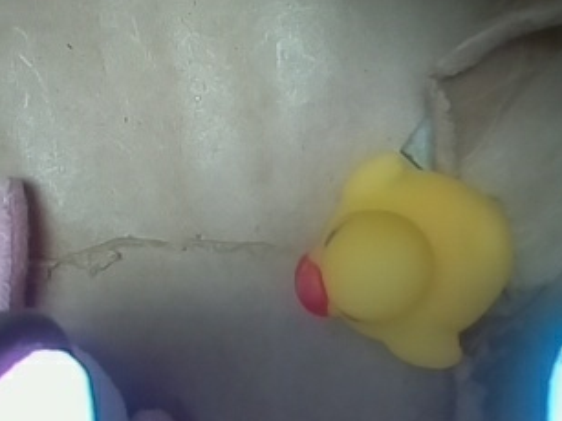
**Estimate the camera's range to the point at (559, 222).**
4.6 inches

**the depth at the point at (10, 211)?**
4.5 inches

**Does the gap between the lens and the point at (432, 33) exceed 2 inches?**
yep

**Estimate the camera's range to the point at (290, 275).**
4.8 inches

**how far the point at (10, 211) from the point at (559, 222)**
4.2 inches

